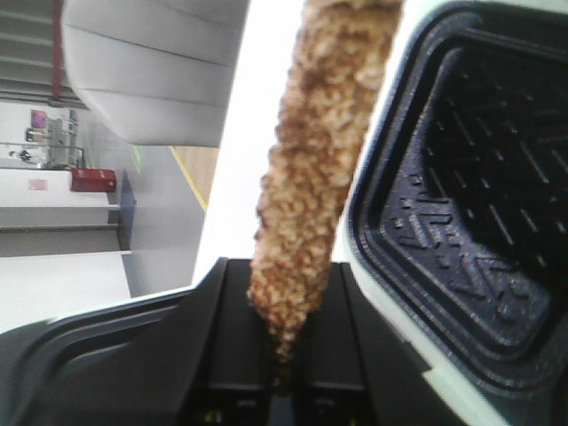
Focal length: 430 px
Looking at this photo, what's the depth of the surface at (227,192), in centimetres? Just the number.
54.6
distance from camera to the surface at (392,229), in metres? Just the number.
0.218
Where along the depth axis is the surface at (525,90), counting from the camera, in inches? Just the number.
6.4
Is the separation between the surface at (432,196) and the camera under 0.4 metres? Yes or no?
Yes
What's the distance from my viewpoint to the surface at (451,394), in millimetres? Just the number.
179
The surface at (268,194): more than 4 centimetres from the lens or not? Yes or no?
Yes
